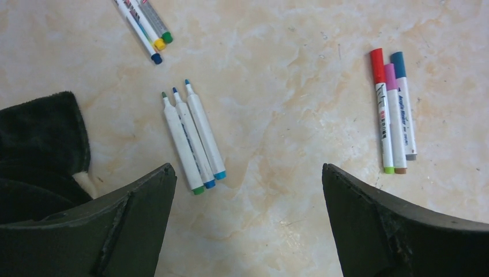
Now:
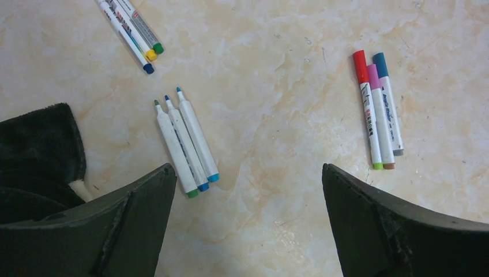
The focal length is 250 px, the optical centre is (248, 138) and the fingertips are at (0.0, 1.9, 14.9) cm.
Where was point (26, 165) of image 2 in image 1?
[29, 154]
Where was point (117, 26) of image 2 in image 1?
[125, 12]
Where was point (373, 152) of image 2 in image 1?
[386, 155]
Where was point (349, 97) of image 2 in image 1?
[363, 97]
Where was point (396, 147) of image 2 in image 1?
[409, 151]
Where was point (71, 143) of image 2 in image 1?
[75, 133]
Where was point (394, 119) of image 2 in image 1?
[409, 123]
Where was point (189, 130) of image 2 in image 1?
[197, 125]
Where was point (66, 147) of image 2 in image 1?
[70, 137]
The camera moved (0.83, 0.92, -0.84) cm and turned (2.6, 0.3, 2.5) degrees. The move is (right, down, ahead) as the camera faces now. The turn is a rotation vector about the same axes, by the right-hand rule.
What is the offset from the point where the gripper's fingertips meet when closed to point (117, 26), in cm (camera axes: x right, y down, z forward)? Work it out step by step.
Same point in image 1: (125, 12)
Lens distortion: small
Corrected for the turn = (125, 12) rotated by (-2.6, -0.3, -2.5) degrees = (121, 31)
Parallax in y = 31 - 26 = 5 px, too small to triangulate
Depth by eye: about 28.0 cm
Right of the camera: about -14.9 cm
Down from the camera: about -12.7 cm
From the fingertips = (right, down, depth) - fingertips = (-14.9, -12.7, 28.0) - (0.0, 1.9, 14.9) = (-14.9, -14.6, 13.1) cm
Would closing now pinch that exact spot? no
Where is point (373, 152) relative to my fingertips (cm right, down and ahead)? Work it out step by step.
Same point in image 1: (386, 155)
Lens distortion: small, but there's too little parallax to triangulate reliably
Depth by eye: about 27.4 cm
Right of the camera: about 13.9 cm
Down from the camera: about 1.5 cm
From the fingertips = (right, down, depth) - fingertips = (13.9, 1.5, 27.4) - (0.0, 1.9, 14.9) = (13.9, -0.4, 12.5) cm
Would closing now pinch that exact spot? no
